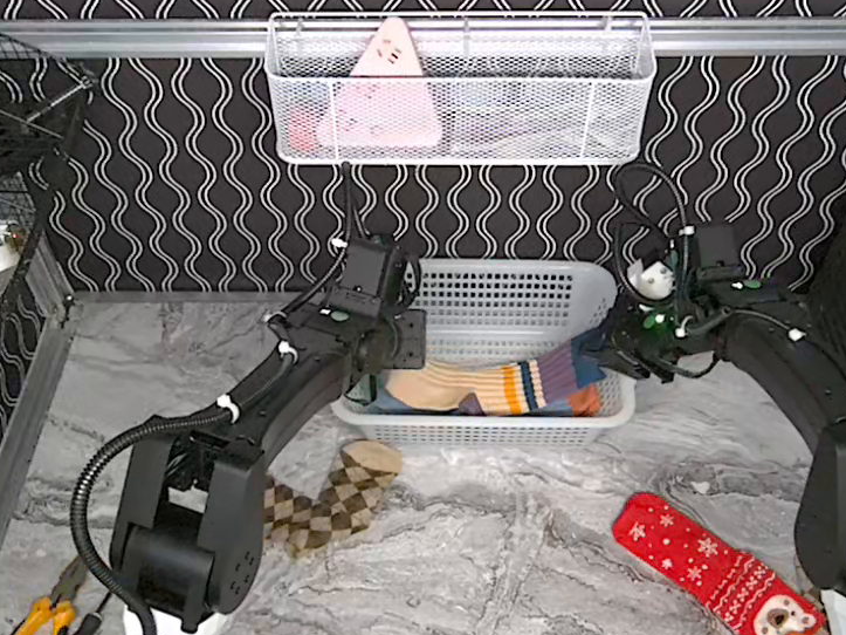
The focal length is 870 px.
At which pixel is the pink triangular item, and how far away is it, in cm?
(387, 101), 87.8 cm
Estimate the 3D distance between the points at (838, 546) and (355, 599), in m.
0.506
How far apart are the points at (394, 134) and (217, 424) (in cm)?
41.5
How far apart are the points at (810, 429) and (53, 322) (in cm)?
103.3
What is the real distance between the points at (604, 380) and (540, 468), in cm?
13.3
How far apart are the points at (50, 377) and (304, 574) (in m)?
0.463
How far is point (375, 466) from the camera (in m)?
1.054
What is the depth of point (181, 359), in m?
1.168
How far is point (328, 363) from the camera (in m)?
0.733
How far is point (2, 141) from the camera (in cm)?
96.0
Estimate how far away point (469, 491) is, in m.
1.036
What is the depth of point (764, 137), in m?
1.078
